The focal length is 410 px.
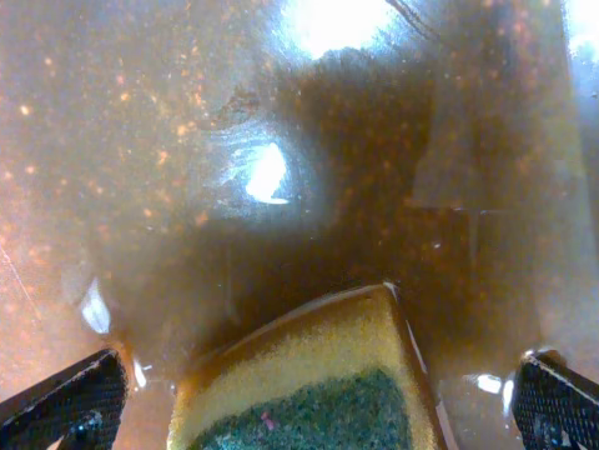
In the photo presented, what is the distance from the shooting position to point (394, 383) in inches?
3.02

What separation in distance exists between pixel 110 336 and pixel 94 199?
0.035 metres

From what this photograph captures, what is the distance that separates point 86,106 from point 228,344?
0.202 ft

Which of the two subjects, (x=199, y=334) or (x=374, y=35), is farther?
(x=199, y=334)

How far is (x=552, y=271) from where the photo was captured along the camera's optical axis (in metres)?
0.085

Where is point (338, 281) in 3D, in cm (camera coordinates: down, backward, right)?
(1.3, -9.2, 0.9)

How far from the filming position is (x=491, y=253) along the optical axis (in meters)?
0.086

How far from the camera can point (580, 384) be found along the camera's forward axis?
2.82 inches

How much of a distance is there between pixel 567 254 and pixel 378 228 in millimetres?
41

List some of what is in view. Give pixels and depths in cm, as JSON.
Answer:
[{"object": "yellow-green sponge", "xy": [295, 368], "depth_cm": 8.2}]

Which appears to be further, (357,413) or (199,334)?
(199,334)

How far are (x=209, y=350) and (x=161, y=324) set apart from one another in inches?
0.51

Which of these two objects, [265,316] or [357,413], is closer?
[357,413]

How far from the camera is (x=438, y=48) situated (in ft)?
0.249

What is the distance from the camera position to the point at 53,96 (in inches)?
3.40

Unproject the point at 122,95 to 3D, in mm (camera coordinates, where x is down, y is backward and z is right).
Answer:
(-27, -85, -36)

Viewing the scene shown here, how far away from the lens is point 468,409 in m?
0.097

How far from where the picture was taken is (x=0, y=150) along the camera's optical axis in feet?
0.298
